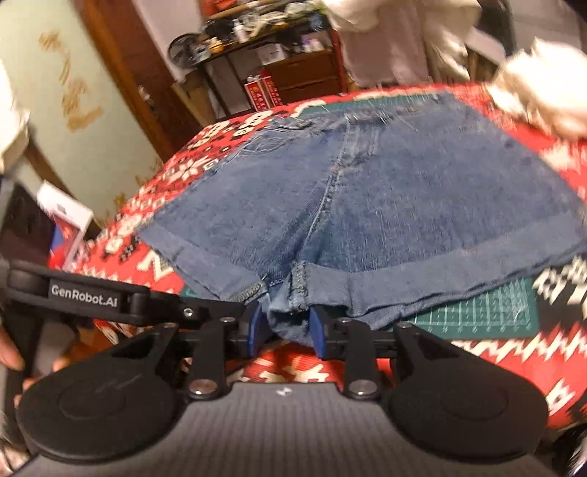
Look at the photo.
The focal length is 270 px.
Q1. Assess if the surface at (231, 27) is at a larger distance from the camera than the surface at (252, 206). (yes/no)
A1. Yes.

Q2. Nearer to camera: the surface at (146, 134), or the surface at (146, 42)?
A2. surface at (146, 134)

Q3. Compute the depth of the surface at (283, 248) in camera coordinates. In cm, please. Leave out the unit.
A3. 24

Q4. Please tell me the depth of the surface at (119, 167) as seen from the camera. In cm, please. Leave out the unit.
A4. 144

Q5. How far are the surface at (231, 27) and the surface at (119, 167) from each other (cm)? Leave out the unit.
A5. 126

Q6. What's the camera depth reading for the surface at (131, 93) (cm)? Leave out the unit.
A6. 136

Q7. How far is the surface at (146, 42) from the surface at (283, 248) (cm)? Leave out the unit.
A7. 284

